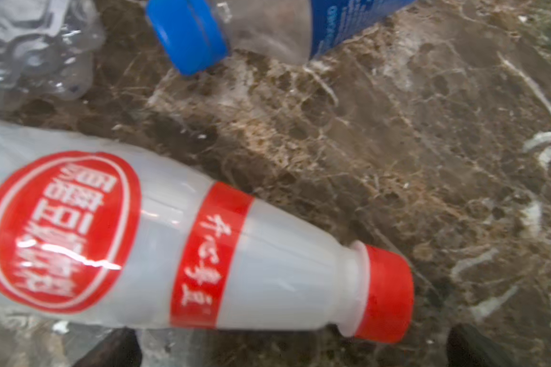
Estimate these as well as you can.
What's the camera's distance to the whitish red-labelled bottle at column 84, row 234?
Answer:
Approximately 8.2cm.
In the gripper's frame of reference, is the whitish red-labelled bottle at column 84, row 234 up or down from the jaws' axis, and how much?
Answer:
Up 3.5cm.
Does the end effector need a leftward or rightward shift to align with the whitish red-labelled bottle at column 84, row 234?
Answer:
Left.
